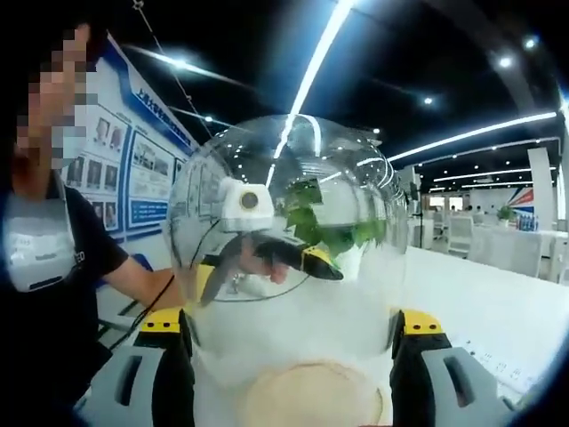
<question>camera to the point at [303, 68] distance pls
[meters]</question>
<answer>About 1.89 m from the camera.</answer>
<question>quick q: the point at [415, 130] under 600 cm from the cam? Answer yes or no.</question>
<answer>yes</answer>
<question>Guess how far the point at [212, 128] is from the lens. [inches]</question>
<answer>The camera is 137 in from the point at [212, 128].</answer>
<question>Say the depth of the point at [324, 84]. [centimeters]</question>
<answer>Somewhere near 221 cm.</answer>
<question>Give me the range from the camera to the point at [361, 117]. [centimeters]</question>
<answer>293 cm or so.</answer>
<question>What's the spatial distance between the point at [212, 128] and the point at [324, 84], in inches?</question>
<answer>Roughly 100 in in a straight line.</answer>
